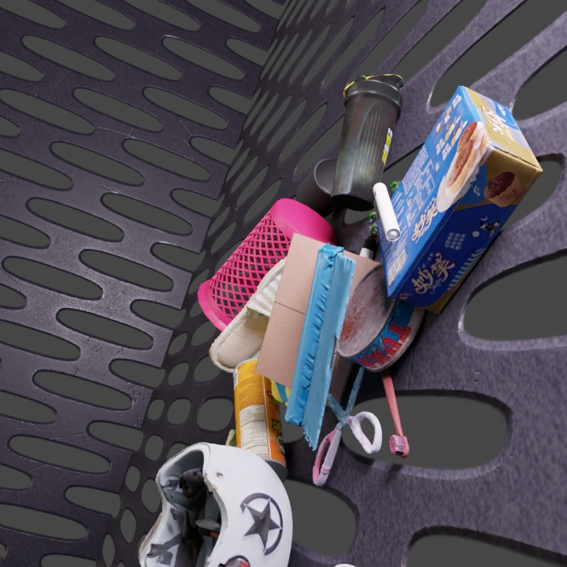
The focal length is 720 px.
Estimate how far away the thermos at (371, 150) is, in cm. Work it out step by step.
Opposite edges: (376, 74), (360, 210)
Real span across the view ≈ 22.1 cm
Span in pixels = √((376 - 360)² + (210 - 74)²) = 137 px
Depth = focal length × real span / span in pixels = 720 × 22.1 / 137 = 116.1 cm
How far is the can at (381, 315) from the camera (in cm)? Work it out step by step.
Opposite edges: (379, 264), (379, 372)
Real span across the view ≈ 13.3 cm
Span in pixels = 372 - 264 = 108 px
Depth = focal length × real span / span in pixels = 720 × 13.3 / 108 = 88.7 cm
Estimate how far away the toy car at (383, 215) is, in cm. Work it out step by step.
Opposite edges: (392, 182), (393, 241)
Real span across the view ≈ 8.4 cm
Span in pixels = √((393 - 392)² + (241 - 182)²) = 59 px
Depth = focal length × real span / span in pixels = 720 × 8.4 / 59 = 102.5 cm
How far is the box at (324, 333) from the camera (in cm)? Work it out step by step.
Opposite edges: (342, 248), (305, 437)
Real span across the view ≈ 23.9 cm
Span in pixels = √((342 - 305)² + (437 - 248)²) = 193 px
Depth = focal length × real span / span in pixels = 720 × 23.9 / 193 = 89.2 cm
